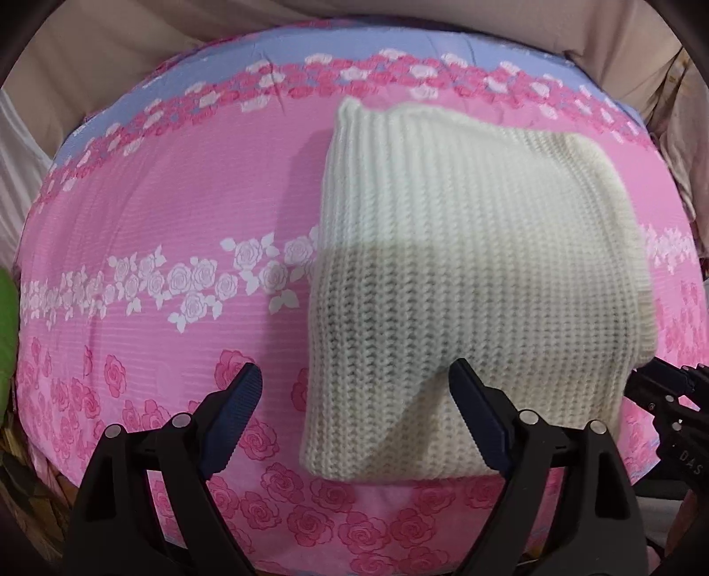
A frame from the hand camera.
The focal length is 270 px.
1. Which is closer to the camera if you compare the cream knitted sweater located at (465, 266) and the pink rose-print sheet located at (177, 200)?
The cream knitted sweater.
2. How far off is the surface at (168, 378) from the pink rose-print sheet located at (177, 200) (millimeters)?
163mm.
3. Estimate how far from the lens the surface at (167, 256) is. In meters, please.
0.20m.
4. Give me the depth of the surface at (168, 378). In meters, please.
0.17m.
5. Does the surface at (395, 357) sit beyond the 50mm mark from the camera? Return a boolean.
True
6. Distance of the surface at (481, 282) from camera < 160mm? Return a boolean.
True
